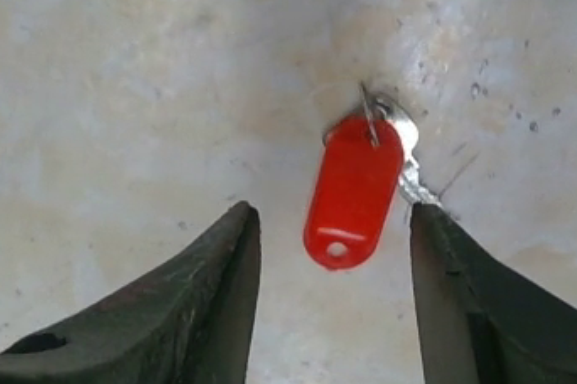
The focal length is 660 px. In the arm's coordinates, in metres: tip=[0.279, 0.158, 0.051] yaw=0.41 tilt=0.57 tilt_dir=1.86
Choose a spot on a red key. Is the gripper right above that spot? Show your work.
Red key: pixel (358, 174)
Where the gripper would land: (331, 159)
Gap right in the image ≈ 0.008 m
Gap up in the image ≈ -0.004 m
Image right, in the arm's axes = (cos(yaw), sin(yaw)) = (cos(0.41), sin(0.41)) = (0.917, 0.399)
Image up, in the arm's axes = (-sin(yaw), cos(yaw)) = (-0.399, 0.917)
Move = gap right * image right + gap up * image up = 0.008 * (0.917, 0.399) + (-0.004) * (-0.399, 0.917) = (0.009, 0.000) m
Target = tip + move = (0.279, 0.158) + (0.009, 0.000) = (0.288, 0.158) m
Distance to move = sqrt(0.009^2 + 0.000^2) = 0.009 m
Lined up (within 0.02 m)? 0.009 < 0.02, so yes
